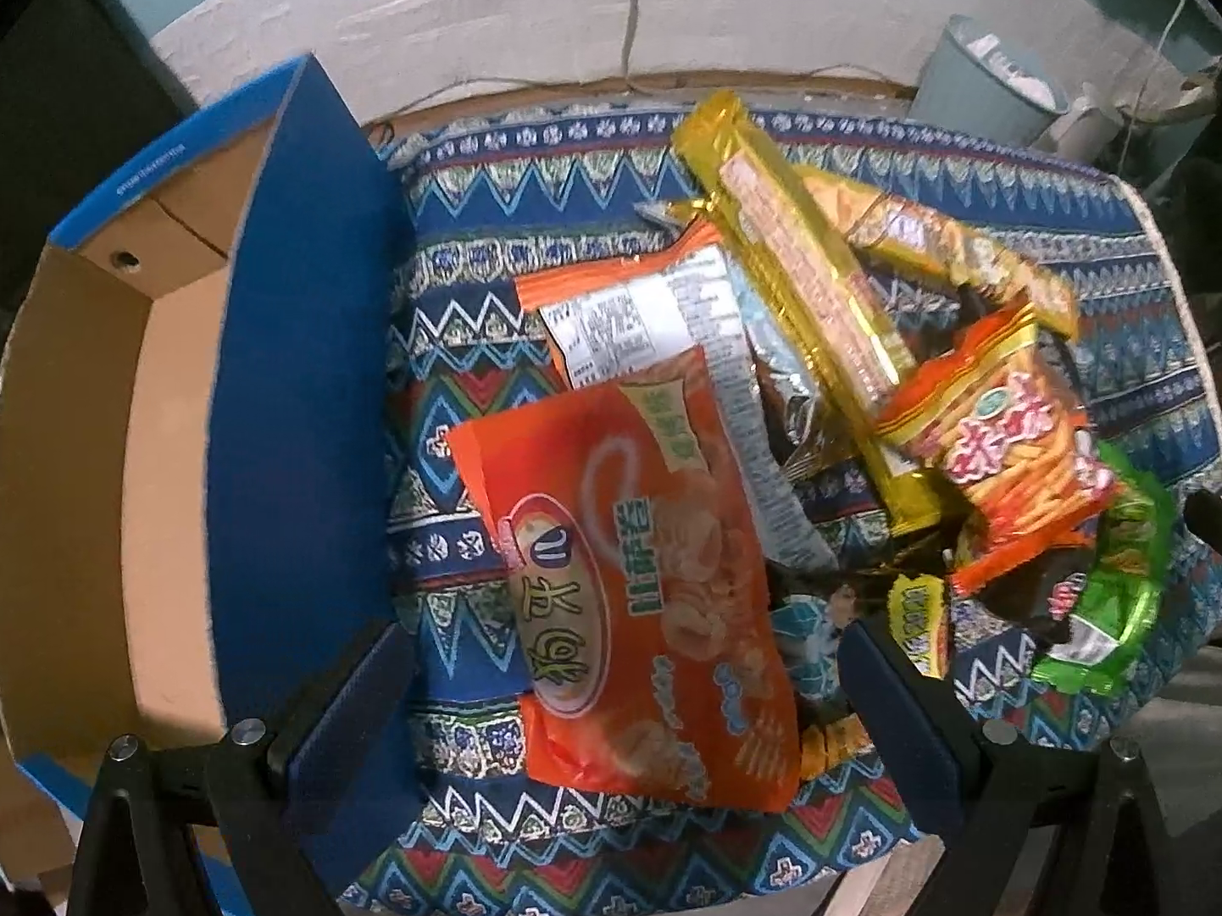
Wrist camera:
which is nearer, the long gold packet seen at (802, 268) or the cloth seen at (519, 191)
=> The long gold packet.
